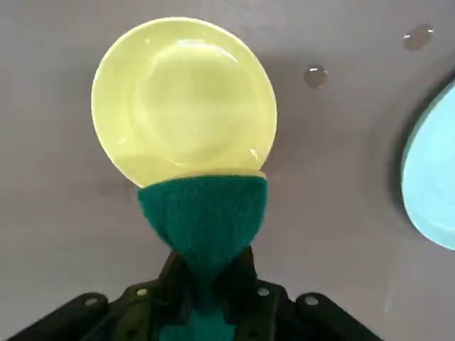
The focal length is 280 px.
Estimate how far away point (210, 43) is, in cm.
18.3
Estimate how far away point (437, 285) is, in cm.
29.2
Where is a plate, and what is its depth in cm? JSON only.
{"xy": [433, 178], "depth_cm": 23.4}
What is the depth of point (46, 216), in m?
0.268
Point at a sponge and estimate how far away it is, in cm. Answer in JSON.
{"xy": [204, 221], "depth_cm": 12.7}
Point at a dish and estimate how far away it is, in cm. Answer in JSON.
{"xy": [183, 96], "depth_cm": 20.7}
